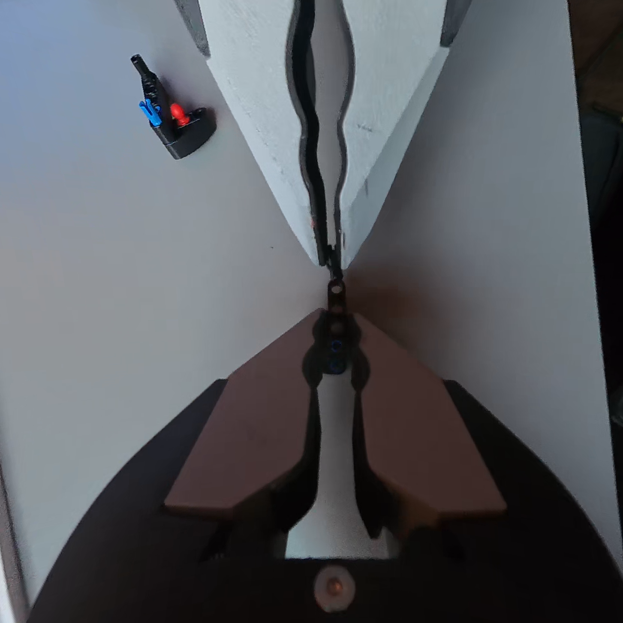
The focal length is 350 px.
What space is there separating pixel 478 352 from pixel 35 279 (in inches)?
8.25

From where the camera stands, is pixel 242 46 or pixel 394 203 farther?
pixel 394 203

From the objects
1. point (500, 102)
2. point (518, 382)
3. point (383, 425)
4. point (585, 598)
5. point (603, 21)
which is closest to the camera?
point (585, 598)

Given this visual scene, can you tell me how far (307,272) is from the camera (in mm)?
161

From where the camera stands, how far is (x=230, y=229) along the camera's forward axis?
170 millimetres

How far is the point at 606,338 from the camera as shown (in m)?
0.18

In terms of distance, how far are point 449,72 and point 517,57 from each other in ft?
0.10

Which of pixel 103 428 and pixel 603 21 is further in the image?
pixel 603 21

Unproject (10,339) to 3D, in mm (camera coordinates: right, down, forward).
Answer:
(-141, 15, 176)

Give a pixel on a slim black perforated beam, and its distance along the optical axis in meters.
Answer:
(337, 328), 0.132 meters

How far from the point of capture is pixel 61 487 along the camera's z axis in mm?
161

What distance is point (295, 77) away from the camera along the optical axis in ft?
0.32

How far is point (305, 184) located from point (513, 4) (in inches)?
5.86

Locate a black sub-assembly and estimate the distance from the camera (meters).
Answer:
(181,123), 0.170 meters

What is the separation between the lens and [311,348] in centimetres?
10.7

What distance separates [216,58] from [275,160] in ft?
0.09

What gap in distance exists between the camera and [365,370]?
0.10m

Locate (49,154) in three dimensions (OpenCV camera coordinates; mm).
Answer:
(-126, -74, 189)

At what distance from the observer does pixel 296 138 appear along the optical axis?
103 millimetres
